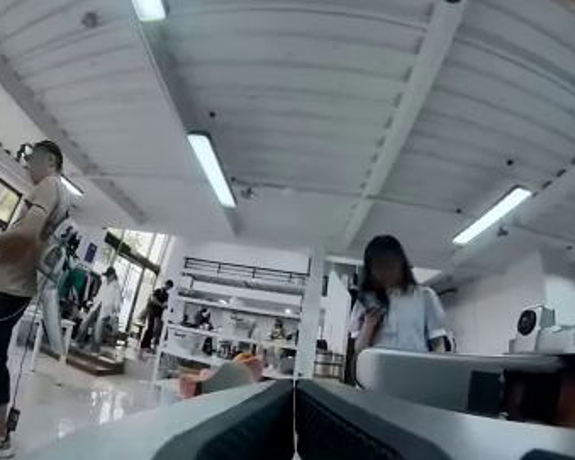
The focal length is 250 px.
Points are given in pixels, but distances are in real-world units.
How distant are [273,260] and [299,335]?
1.743 metres

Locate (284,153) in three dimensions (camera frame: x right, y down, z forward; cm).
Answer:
(-3.7, -82.4, 272.5)

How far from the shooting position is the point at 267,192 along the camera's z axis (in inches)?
129.04

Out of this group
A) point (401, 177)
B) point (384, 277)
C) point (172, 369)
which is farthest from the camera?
point (172, 369)

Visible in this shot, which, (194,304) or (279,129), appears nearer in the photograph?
(279,129)

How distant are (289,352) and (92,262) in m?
4.936

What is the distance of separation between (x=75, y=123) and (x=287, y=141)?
2.542 m

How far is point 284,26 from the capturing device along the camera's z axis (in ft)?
5.043

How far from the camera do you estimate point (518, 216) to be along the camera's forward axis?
8.747ft

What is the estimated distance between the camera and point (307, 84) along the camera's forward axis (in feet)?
6.350

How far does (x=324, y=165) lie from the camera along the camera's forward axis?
279.3 cm

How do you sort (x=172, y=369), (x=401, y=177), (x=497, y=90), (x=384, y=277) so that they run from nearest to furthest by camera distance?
(x=384, y=277)
(x=497, y=90)
(x=401, y=177)
(x=172, y=369)

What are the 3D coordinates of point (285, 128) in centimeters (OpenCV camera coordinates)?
(-1.8, -98.0, 240.0)

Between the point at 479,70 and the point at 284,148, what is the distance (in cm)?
187.6

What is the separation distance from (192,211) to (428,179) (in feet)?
11.633

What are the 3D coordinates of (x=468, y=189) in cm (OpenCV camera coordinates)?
(212.0, -51.7, 263.9)

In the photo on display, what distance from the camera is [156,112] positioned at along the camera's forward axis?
7.727 feet

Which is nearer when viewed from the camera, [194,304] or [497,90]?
[497,90]

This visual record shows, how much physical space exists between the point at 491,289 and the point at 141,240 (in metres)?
7.424

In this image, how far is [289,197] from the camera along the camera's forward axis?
135.30 inches

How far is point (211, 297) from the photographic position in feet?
12.234

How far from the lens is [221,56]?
1791mm

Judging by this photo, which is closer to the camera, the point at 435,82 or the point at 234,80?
the point at 435,82
